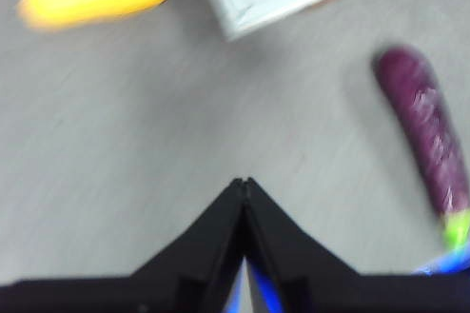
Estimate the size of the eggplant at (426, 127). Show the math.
True span ≈ 16.2 cm
Opposite edges: (393, 47), (469, 228)
Apparent span = √((469 - 393)² + (228 - 47)²) = 196 px
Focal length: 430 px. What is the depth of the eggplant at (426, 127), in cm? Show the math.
Distance from the camera = focal length × true span / apparent span = 430 × 16.2 / 196 = 35.5 cm
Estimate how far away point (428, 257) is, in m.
0.367
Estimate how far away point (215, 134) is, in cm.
41.0
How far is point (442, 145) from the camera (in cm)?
35.4
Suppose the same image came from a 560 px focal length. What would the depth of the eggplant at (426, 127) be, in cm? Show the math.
Distance from the camera = focal length × true span / apparent span = 560 × 16.2 / 196 = 46.3 cm
